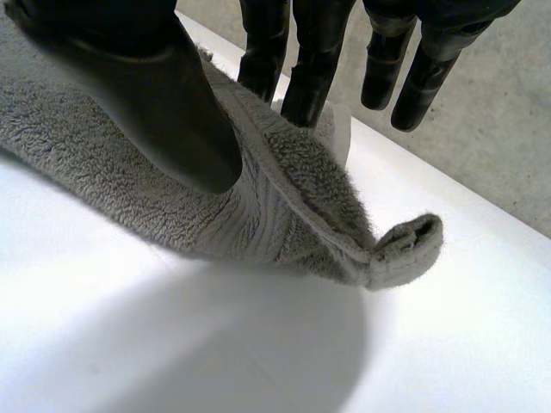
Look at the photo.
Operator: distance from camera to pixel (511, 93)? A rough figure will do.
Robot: About 502 millimeters.
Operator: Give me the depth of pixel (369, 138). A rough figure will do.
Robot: About 573 millimeters.
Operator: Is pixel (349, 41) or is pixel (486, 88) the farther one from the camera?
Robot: Pixel (349, 41).
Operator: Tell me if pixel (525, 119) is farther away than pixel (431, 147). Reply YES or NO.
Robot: NO.
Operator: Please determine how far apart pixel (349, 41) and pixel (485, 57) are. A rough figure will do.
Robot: About 231 millimeters.
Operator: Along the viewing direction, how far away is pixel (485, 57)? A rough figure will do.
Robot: About 512 millimeters.
